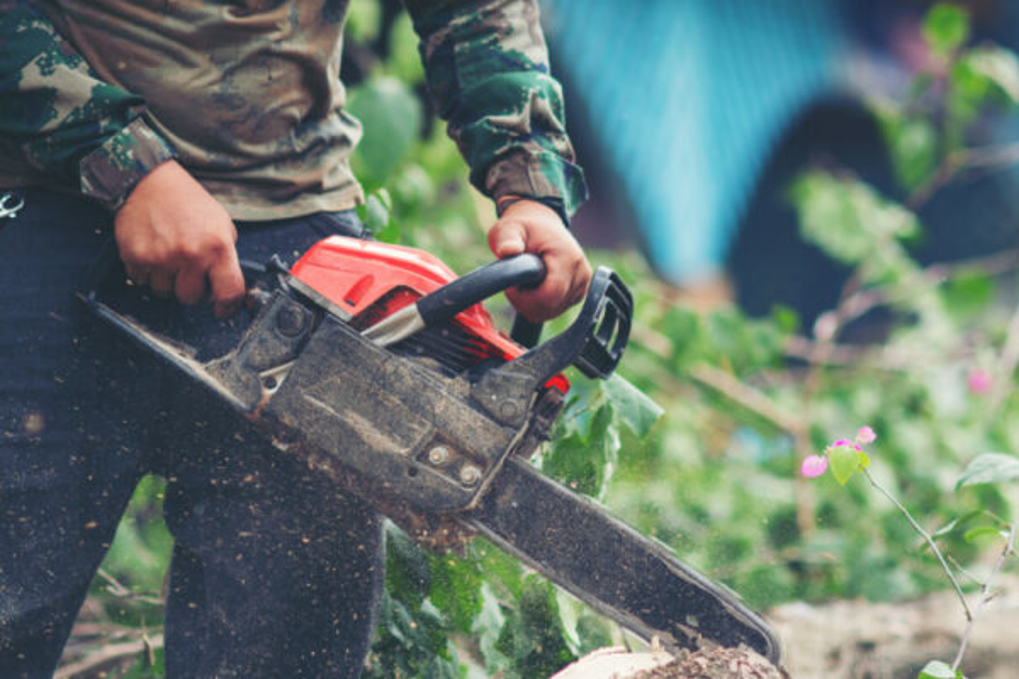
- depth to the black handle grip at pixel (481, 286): 1.22 m
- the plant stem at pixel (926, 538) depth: 1.43 m
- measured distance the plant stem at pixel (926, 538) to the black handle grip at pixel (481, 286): 0.56 m
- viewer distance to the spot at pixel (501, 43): 1.42 m
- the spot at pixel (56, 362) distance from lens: 1.21 m
